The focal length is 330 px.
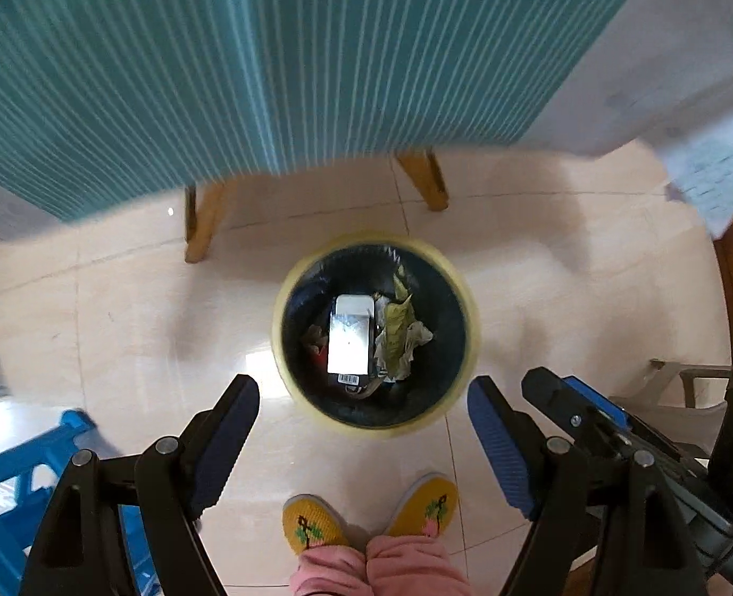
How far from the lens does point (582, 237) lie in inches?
28.03

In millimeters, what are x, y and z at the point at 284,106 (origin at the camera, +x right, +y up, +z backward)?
(-23, 54, -79)

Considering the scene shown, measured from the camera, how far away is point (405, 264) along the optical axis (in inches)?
16.60

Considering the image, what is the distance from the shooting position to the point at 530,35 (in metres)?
0.059

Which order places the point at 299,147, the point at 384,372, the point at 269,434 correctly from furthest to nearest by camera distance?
the point at 269,434 > the point at 384,372 > the point at 299,147

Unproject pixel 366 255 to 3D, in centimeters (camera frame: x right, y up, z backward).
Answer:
(0.0, 5.4, -41.1)

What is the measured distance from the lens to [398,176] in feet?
2.194

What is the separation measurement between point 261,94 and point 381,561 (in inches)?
23.34

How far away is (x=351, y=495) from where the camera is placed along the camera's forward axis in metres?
0.562

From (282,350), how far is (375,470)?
1.228 ft

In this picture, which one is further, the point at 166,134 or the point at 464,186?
the point at 464,186

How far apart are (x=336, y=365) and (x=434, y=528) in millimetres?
386

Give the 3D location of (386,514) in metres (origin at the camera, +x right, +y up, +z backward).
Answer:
(0.042, -0.443, -0.563)

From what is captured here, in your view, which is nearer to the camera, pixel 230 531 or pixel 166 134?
pixel 166 134

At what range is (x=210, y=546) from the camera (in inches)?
19.57

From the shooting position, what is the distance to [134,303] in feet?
1.816

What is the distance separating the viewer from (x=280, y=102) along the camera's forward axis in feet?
0.254

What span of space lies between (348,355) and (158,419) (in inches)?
16.85

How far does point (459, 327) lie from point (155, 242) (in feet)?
1.981

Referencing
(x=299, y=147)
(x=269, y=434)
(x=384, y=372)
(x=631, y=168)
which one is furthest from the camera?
(x=631, y=168)

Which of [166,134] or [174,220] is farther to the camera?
[174,220]

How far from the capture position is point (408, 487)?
581 mm

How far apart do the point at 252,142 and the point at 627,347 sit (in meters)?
0.991
